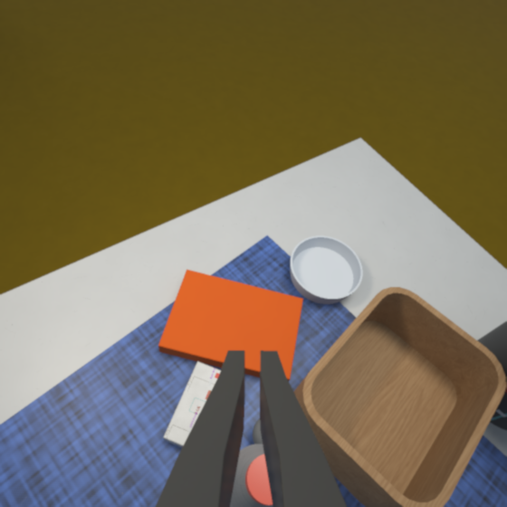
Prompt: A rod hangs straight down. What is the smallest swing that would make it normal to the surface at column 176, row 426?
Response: about 0 deg

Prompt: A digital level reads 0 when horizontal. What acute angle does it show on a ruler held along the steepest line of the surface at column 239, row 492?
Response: about 65 deg

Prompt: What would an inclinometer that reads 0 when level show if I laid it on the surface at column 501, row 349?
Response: about 89 deg

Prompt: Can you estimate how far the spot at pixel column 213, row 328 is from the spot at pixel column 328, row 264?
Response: about 18.8 cm

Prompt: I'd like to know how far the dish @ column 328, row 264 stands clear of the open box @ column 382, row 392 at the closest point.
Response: about 2.8 cm

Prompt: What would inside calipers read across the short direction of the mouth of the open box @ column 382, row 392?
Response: about 13.8 cm

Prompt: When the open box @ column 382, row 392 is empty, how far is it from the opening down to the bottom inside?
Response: about 7.8 cm

